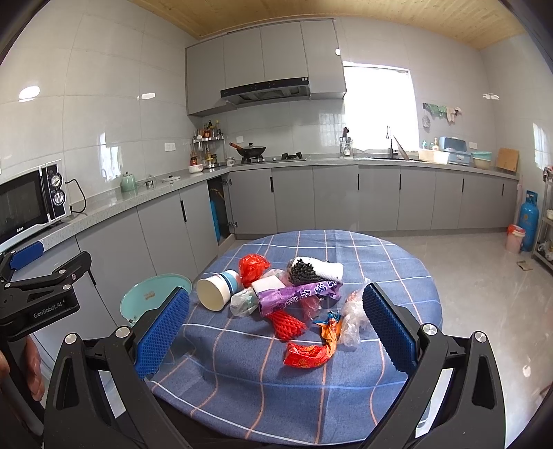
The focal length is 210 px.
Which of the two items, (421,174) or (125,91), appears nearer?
(125,91)

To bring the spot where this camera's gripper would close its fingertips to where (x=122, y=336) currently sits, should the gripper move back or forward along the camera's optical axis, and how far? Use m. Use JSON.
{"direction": "back", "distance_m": 0.071}

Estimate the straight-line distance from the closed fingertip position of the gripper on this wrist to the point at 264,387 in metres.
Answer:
0.231

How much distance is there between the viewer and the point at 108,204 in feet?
2.691

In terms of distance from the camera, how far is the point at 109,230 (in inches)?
29.69

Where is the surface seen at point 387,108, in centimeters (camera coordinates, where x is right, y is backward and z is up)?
(137.5, -201.6, 141.6)

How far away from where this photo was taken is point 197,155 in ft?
7.710

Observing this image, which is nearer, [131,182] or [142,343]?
[142,343]

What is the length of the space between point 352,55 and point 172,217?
2.681 meters

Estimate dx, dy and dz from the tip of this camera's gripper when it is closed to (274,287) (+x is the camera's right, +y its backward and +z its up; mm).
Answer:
(1, -265, -78)

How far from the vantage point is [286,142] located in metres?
2.389

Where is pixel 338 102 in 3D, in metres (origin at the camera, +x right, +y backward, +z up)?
(0.756, -2.119, 1.451)

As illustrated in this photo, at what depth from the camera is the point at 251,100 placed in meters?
2.234

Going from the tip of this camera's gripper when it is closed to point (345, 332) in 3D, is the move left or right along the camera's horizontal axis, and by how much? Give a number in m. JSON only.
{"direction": "right", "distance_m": 0.108}

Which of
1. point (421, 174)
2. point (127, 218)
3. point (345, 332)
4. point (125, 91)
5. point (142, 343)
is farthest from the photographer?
point (421, 174)

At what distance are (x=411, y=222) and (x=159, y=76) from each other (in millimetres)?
3016

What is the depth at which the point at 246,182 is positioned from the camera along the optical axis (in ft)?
6.782

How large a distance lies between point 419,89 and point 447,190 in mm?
1352

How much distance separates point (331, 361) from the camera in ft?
0.864

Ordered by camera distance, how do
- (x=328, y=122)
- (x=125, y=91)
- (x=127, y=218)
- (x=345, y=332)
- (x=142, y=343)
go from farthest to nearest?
1. (x=328, y=122)
2. (x=125, y=91)
3. (x=127, y=218)
4. (x=345, y=332)
5. (x=142, y=343)

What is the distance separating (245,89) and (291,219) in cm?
140.8

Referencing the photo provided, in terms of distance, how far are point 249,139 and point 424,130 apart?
2232mm

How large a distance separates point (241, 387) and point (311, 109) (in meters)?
2.580

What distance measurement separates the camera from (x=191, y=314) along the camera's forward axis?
0.396 m

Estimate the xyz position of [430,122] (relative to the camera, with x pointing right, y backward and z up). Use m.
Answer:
(1.972, -1.896, 1.312)

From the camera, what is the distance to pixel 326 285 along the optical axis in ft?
1.238
